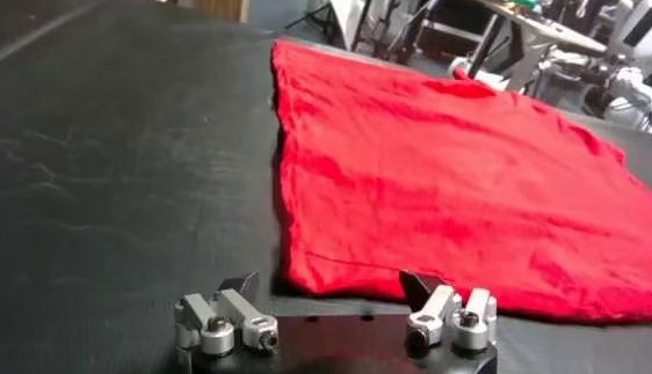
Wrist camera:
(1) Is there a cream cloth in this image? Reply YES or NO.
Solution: NO
